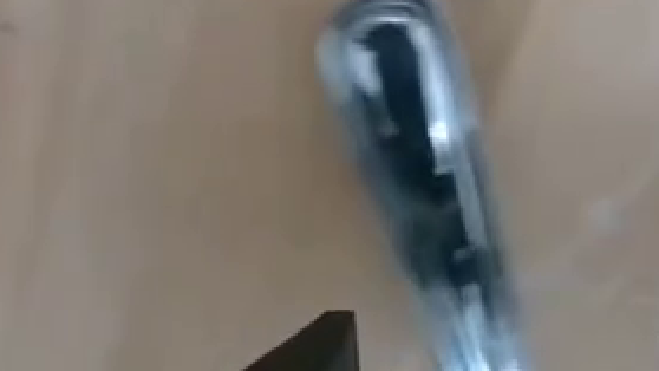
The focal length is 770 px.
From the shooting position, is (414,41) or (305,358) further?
(414,41)

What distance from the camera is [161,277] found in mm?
128

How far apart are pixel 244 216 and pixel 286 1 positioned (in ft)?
0.111

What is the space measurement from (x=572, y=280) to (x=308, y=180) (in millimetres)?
46

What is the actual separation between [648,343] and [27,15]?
0.111 metres

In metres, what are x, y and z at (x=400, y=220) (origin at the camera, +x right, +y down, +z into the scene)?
(0.011, 0.006, 0.121)

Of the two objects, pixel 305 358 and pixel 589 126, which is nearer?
pixel 305 358

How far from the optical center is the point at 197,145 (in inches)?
4.82

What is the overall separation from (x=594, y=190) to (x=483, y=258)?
0.021 metres

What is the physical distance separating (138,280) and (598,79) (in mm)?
80

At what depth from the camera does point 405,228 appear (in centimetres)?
12.1

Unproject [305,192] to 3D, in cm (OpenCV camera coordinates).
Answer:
(-0.3, 0.1, 12.2)

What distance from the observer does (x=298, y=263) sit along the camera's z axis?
125mm

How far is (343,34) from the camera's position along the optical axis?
0.378 ft

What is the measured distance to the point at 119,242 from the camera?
127 mm

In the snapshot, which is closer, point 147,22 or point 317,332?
point 317,332

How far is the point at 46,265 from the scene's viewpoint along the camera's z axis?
12.9 centimetres

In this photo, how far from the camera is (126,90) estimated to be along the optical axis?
0.121 meters

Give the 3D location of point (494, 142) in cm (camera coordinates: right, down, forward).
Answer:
(2.6, -0.7, 11.8)

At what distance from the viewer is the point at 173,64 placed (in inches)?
4.72
